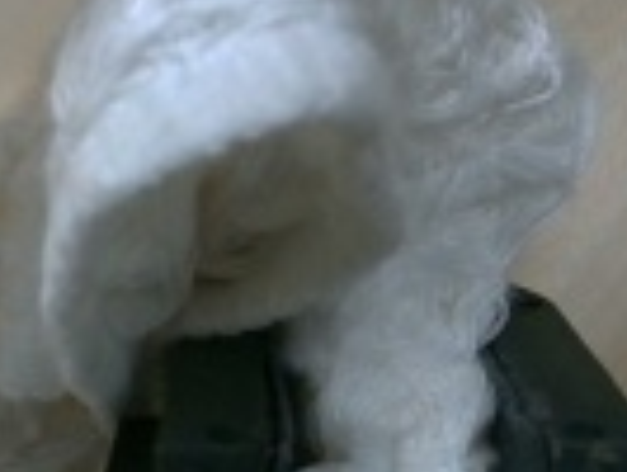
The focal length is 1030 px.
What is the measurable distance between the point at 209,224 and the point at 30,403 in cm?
2.9

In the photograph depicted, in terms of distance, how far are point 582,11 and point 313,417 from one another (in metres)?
0.115

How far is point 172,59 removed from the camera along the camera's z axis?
8.0cm

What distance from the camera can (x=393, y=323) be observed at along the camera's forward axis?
0.291ft

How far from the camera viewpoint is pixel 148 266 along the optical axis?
86 mm

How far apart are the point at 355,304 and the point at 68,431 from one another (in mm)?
35

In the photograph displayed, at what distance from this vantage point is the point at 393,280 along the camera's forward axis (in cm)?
8.9

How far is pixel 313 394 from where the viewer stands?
8.8 cm

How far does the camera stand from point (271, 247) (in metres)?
0.088

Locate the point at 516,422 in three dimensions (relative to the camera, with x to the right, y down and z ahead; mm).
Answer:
(16, 15, 81)

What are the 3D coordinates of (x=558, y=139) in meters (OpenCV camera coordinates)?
(0.022, -0.009, 0.094)

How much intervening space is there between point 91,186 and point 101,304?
12 mm

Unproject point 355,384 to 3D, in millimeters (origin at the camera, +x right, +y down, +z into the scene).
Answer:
(4, 13, 86)

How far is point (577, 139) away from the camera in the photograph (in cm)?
9.5

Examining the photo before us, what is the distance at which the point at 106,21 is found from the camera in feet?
0.271

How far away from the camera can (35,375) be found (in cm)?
9.1
